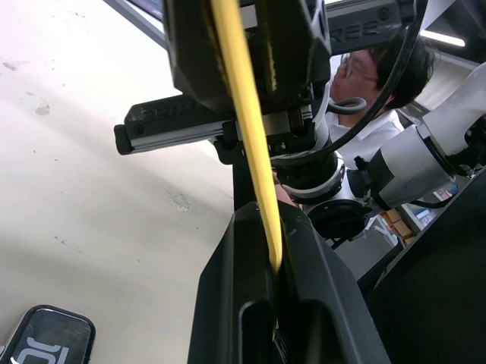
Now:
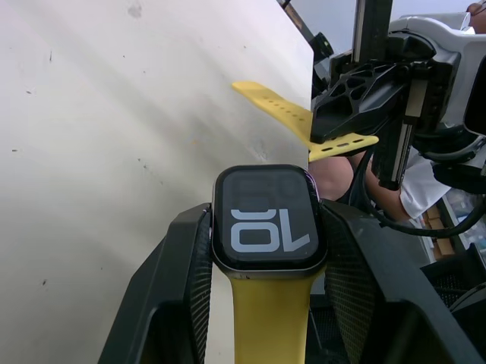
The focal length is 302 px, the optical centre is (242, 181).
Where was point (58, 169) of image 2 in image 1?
out of view
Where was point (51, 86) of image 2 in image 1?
out of view
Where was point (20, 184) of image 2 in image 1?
out of view
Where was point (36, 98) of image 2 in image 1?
out of view
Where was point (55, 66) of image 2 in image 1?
out of view
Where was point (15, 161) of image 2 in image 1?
out of view
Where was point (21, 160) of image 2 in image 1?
out of view
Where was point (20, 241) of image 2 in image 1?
out of view
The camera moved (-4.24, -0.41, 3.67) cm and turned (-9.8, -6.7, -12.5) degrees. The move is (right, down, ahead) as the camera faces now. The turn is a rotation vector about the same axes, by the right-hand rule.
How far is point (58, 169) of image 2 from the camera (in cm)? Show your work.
Same point in image 1: out of view, so can't triangulate
Depth ≈ 11.7 cm
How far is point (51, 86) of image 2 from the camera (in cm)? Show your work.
Same point in image 1: out of view, so can't triangulate
Depth ≈ 12.9 cm
